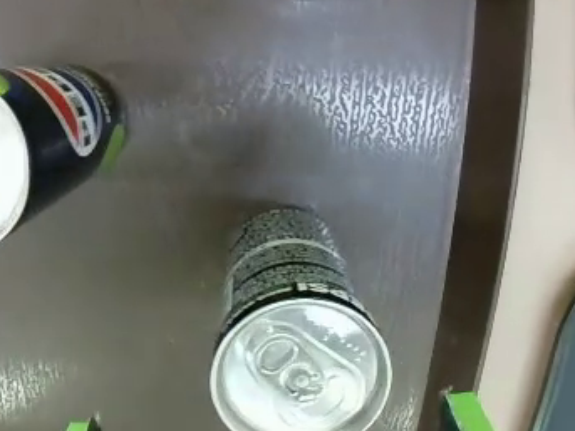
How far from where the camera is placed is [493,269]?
26.8 centimetres

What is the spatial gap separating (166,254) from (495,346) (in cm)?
17.6

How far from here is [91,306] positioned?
28.7 centimetres

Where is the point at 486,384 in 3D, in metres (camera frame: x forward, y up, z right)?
(0.310, -0.091, 0.109)

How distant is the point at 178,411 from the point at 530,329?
191 millimetres

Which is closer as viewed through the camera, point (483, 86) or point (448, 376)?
point (483, 86)

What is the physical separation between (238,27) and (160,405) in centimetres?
19.2

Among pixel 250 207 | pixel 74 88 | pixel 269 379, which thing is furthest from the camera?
pixel 250 207

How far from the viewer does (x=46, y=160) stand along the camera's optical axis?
16.6cm

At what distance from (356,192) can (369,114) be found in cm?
3.6

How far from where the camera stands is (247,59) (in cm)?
26.0

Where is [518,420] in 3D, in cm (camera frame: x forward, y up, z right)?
(31.7, -11.5, 13.4)

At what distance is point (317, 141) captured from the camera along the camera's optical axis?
0.271 metres

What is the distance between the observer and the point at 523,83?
0.245 m

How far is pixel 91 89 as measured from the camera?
0.731 feet

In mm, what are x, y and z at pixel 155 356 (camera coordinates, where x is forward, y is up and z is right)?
(295, -71, -66)

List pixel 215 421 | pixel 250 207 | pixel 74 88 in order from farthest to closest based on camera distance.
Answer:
pixel 215 421 > pixel 250 207 > pixel 74 88

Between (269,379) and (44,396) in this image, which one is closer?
(269,379)

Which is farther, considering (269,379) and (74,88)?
(74,88)

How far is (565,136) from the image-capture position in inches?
10.92

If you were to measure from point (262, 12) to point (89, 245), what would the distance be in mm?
135

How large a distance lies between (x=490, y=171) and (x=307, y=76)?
3.62 inches

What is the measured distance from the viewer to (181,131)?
267 millimetres
